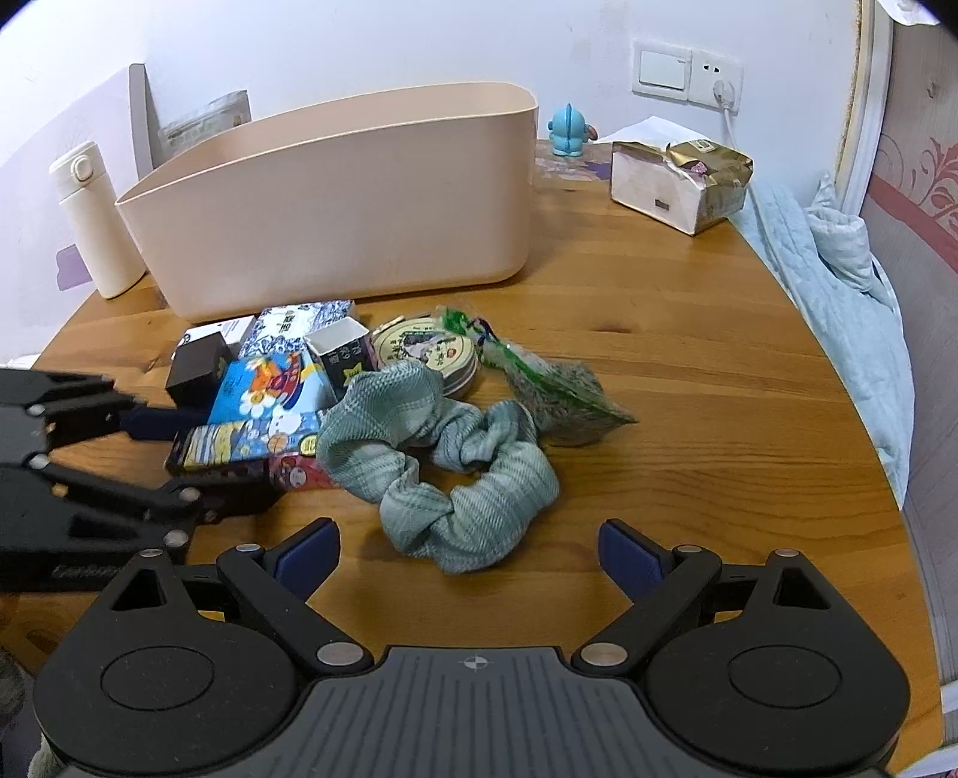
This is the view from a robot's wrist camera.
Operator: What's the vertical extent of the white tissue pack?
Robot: 2.8 in
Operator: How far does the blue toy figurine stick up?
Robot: 2.4 in
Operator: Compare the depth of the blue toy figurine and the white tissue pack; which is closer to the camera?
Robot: the white tissue pack
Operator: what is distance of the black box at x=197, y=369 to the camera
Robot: 8.2 in
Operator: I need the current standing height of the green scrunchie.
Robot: 2.5 in
